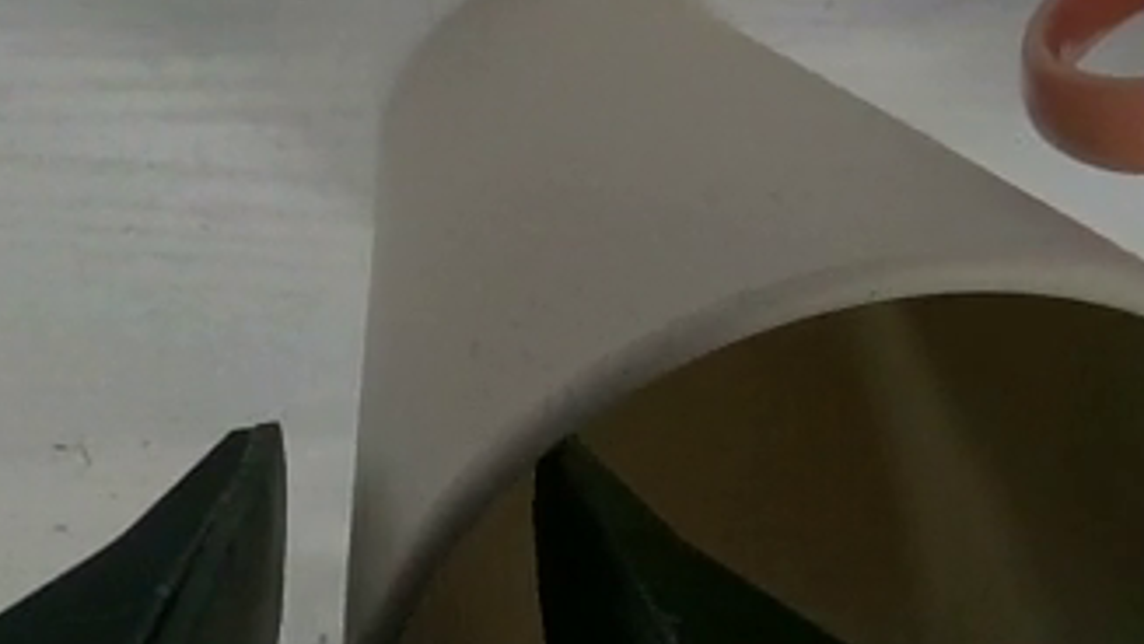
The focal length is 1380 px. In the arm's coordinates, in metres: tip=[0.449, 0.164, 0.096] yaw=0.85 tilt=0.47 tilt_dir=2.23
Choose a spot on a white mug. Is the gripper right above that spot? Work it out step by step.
White mug: at (1026, 467)
Where the gripper would land: (359, 158)
Gap right in the image ≈ 0.066 m
Gap up in the image ≈ -0.004 m
Image right, in the arm's axes = (cos(yaw), sin(yaw)) = (cos(0.85), sin(0.85)) = (0.660, 0.751)
Image up, in the arm's axes = (-sin(yaw), cos(yaw)) = (-0.751, 0.660)
Move = gap right × image right + gap up × image up = 0.066 × (0.660, 0.751) + (-0.004) × (-0.751, 0.660) = (0.047, 0.047) m
Goal = tip + move = (0.449, 0.164) + (0.047, 0.047) = (0.496, 0.211) m
Length of the move = √(0.047² + 0.047²) = 0.066 m
Lined up (within 0.02 m)? 0.066 ≥ 0.02, so no
